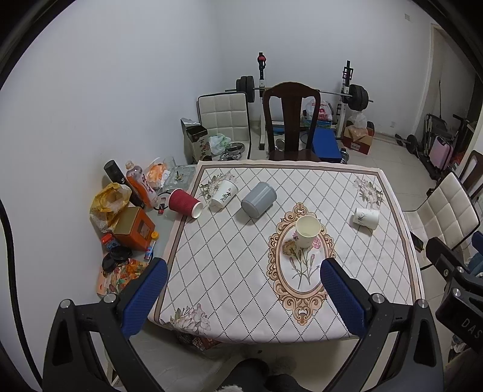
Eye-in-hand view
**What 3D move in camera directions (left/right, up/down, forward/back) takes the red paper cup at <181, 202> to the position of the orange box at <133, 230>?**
141 millimeters left; 93 millimeters down; 107 millimeters back

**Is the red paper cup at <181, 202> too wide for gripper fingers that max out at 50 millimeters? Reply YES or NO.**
YES

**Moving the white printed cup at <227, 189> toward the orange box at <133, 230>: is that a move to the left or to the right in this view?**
Left

